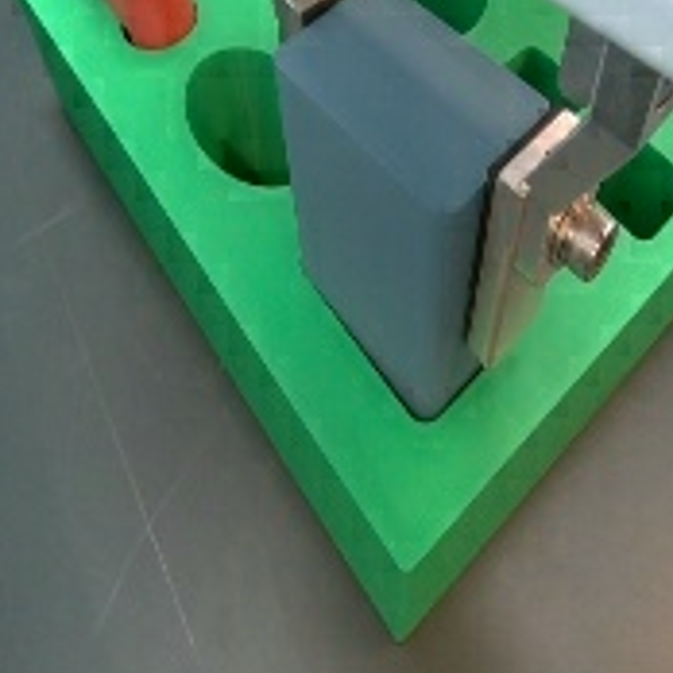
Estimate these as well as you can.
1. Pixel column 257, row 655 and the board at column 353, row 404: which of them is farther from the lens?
Pixel column 257, row 655
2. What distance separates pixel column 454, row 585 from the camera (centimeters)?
17.6cm
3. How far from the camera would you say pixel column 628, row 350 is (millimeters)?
175mm
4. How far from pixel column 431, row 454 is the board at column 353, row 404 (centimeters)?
2.1cm
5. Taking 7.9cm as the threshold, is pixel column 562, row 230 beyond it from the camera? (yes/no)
Yes
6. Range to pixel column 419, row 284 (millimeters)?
120mm
